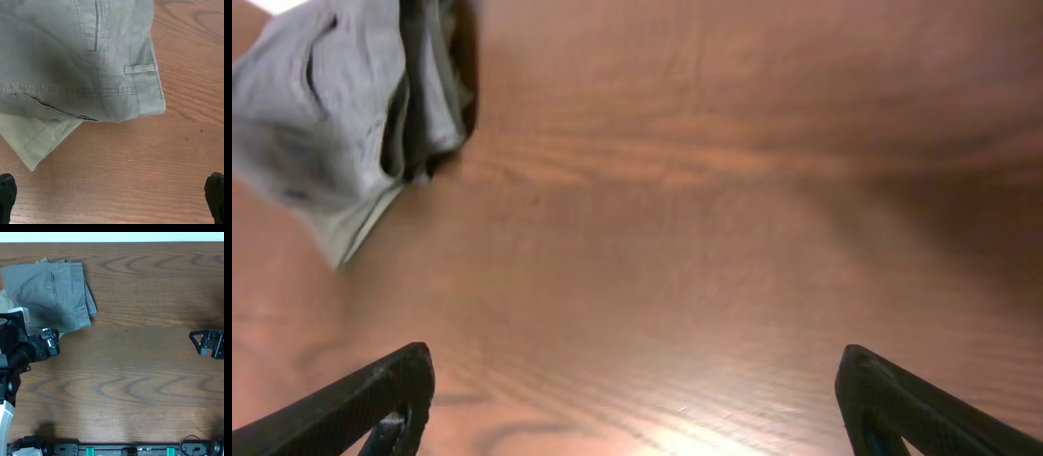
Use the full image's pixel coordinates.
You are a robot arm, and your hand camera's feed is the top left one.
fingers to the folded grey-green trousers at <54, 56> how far 152 mm
